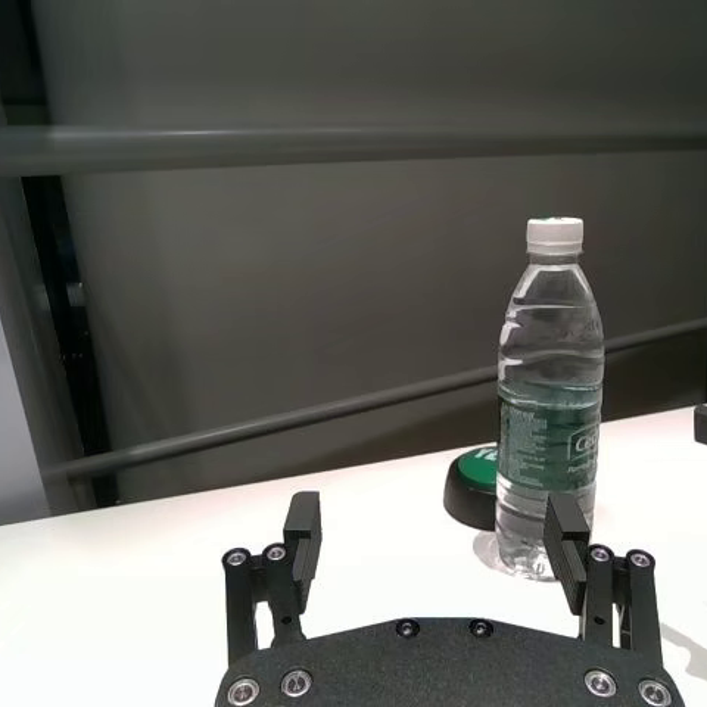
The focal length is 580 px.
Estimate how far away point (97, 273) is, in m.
0.788
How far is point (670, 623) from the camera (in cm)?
32.7
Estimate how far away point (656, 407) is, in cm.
130.4
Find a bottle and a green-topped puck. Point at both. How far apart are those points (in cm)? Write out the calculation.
Bottle: pixel (550, 338), depth ≈ 32.6 cm
Green-topped puck: pixel (472, 475), depth ≈ 43.5 cm
Offset across the image ≈ 10.5 cm
Depth offset = 43.5 − 32.6 = 10.9 cm
Total distance = √(offset across the image² + depth offset²) = √(10.5² + 10.9²) = 15.1 cm
